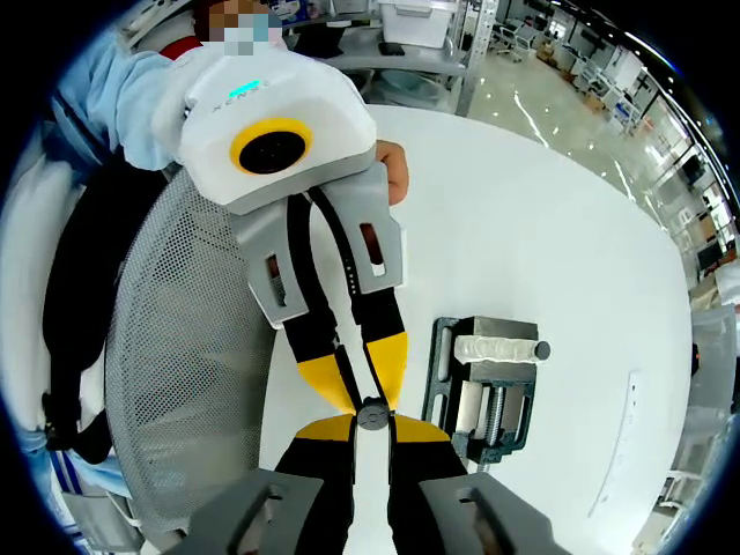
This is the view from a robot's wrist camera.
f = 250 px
When point (540, 266) and point (202, 294) are compared by distance to the camera, the closer is point (202, 294).
When point (348, 317) and point (449, 152) are compared by distance to the camera, the closer is point (348, 317).
When point (465, 130) and point (171, 263) are compared by distance to the camera, the closer is point (171, 263).
In this image, the depth of point (211, 269) is roughly 22.2 cm.
Point (348, 317) lies at a distance from point (171, 263) of about 20.1 cm.
